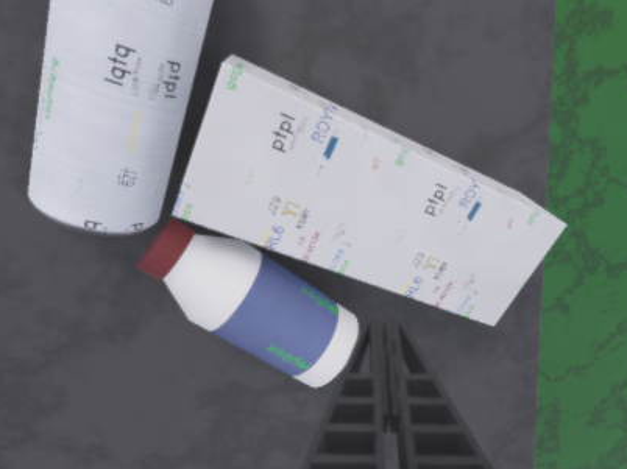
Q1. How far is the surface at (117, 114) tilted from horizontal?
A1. 16 deg

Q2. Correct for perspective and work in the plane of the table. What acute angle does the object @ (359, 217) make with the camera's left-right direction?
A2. 24 deg

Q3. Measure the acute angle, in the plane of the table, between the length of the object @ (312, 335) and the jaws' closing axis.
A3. 42 deg

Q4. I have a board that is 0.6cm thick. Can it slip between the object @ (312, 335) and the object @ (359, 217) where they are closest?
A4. yes

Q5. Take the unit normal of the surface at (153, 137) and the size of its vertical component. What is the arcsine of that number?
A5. 42 deg

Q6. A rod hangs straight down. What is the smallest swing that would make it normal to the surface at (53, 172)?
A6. 27 deg

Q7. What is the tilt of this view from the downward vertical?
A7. 25 deg

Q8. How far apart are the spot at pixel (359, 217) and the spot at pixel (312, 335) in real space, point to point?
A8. 7.2cm

